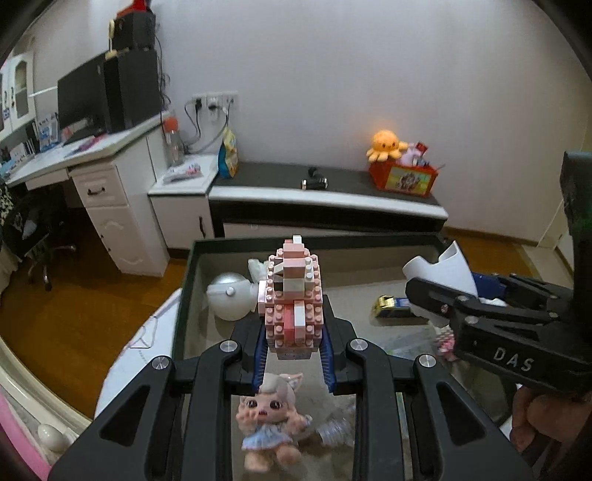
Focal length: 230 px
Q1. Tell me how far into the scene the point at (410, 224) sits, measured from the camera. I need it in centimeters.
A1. roughly 99.3 centimetres

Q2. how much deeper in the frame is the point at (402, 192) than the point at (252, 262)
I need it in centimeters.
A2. roughly 86.9 centimetres

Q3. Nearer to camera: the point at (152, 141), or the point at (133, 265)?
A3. the point at (152, 141)

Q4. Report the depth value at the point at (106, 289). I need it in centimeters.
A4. roughly 94.2 centimetres

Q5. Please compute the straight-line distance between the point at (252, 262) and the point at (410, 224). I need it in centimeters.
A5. roughly 101.5 centimetres

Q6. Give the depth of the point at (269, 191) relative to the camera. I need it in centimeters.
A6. roughly 95.6 centimetres

